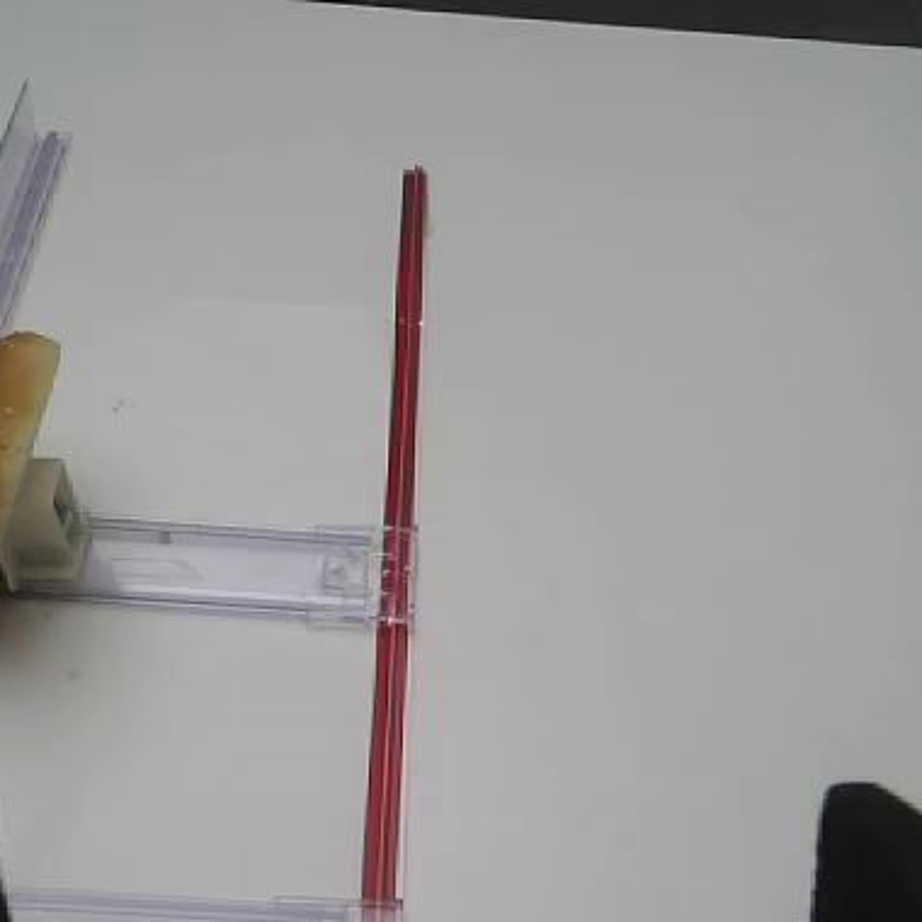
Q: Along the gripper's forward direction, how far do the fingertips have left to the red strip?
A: Approx. 20.6 cm
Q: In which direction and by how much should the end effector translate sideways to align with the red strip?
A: Left by 0.6 cm
